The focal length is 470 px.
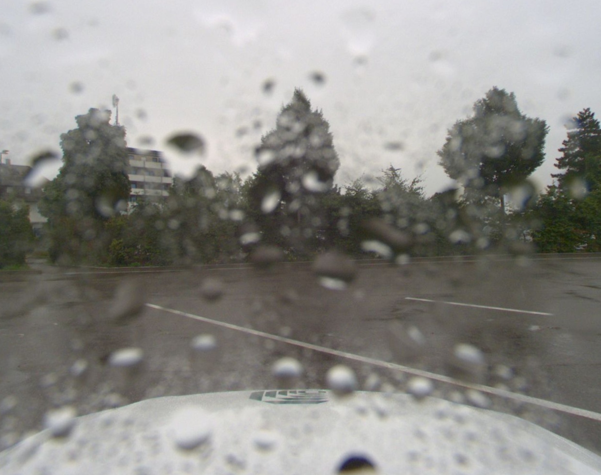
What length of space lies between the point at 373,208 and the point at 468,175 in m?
4.07

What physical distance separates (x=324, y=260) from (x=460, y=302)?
946 cm

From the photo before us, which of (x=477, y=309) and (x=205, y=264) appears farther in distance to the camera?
(x=205, y=264)

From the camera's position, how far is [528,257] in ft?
51.3

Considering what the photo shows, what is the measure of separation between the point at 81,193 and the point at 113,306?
13.5 m

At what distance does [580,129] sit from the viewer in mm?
50493

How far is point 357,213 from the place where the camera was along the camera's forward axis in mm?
17448

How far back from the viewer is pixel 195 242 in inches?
690

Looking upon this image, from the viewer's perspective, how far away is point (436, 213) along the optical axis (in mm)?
17517

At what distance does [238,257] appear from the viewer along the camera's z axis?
61.0 feet

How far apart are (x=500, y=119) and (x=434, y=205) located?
13.2 feet

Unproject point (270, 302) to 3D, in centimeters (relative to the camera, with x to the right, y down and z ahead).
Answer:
(-57, 118, 871)

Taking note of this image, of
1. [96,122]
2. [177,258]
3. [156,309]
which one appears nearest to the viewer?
[156,309]

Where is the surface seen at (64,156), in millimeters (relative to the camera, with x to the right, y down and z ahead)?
(-10912, -3669, 20997)

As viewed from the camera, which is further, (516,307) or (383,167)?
(383,167)

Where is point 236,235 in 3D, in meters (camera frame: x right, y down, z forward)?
(-2.50, -0.11, 18.01)

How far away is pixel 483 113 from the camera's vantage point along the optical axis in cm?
1819

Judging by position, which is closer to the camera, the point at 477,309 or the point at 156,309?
the point at 477,309

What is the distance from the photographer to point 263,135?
17.8 metres

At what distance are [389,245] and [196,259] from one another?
733cm

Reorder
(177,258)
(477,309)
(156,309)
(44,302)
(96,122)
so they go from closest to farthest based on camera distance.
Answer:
(477,309) < (156,309) < (44,302) < (177,258) < (96,122)

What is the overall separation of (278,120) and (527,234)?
10.4 meters

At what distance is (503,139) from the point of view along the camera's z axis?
56.0 feet
